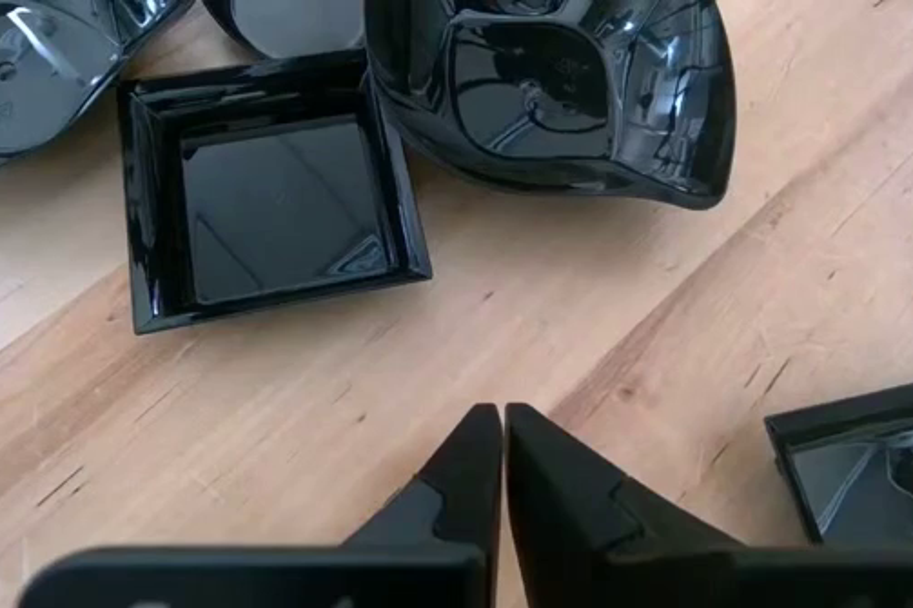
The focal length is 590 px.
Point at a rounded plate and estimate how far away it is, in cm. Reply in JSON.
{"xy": [556, 82], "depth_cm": 15.7}
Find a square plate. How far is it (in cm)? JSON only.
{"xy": [274, 189], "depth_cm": 14.5}
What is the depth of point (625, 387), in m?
0.14
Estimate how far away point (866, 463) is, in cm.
13.1
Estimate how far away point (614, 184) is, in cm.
13.2
